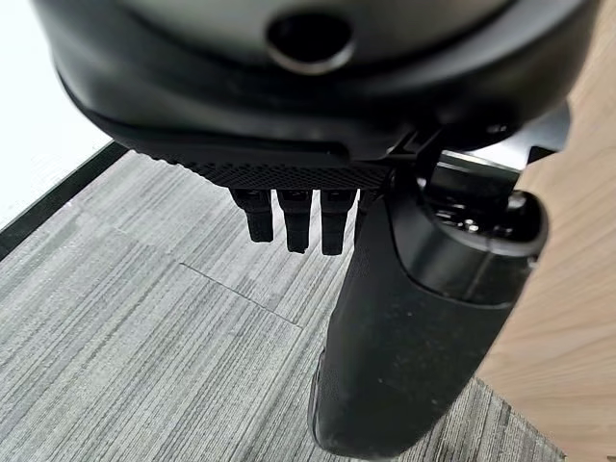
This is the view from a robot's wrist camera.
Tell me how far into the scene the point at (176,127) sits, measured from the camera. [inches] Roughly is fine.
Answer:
2
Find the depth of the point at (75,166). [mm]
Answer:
676
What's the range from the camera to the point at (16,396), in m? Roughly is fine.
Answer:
0.48
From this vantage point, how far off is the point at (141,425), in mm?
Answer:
472
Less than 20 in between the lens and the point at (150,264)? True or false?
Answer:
false
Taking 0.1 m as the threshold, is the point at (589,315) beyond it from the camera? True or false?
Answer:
true
